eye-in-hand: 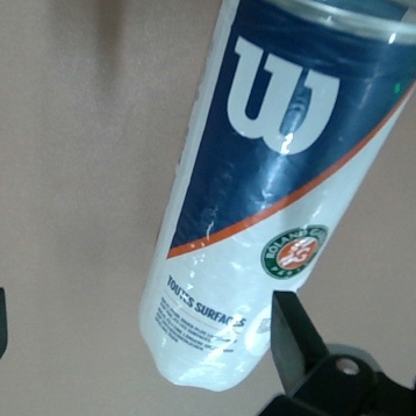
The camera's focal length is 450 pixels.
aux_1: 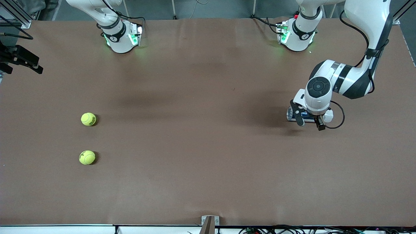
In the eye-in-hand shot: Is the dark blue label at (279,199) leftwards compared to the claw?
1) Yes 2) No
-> 2) No
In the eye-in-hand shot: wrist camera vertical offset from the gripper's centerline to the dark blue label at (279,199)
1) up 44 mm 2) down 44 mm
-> 1) up 44 mm
